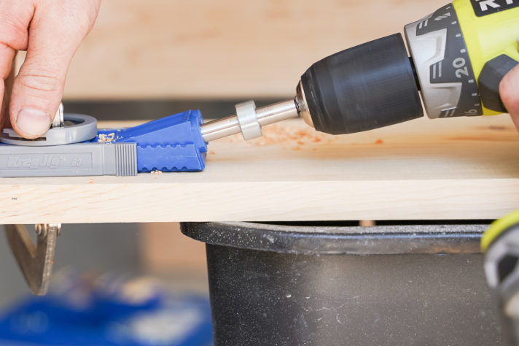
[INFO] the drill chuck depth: 55.2 centimeters
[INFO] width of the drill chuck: 4.3 centimeters
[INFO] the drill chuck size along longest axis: 6.2 centimeters
